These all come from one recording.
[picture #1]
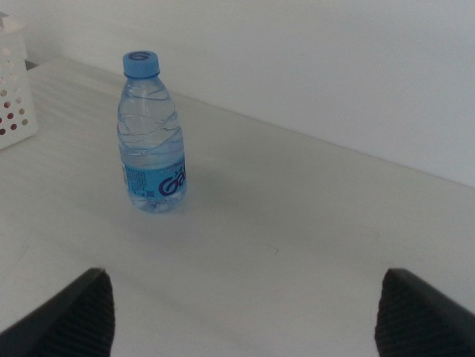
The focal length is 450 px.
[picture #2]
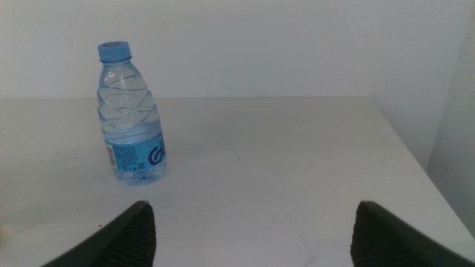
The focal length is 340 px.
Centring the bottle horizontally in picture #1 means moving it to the right.
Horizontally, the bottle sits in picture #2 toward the left.
